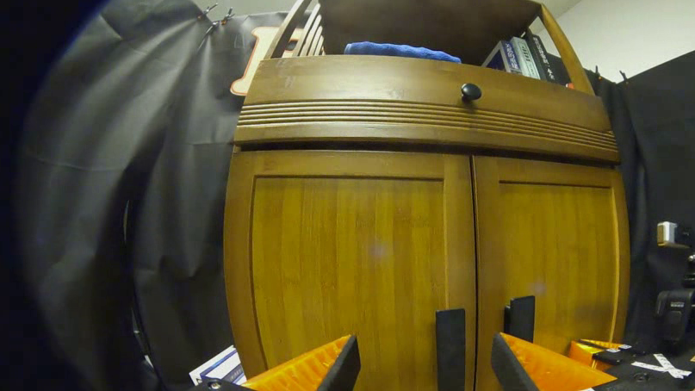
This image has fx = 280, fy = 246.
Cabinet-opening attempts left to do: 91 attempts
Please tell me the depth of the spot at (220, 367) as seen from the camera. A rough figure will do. 28 centimetres
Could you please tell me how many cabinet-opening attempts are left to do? There are 91 attempts left to do.
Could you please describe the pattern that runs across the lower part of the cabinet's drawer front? It has a band of parallel horizontal grooves.
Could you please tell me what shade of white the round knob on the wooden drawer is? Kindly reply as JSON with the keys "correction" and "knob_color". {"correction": "The knob is not white; it is black.", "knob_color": "black"}
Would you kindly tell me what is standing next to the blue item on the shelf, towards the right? A few books
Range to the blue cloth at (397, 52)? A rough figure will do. 34 centimetres
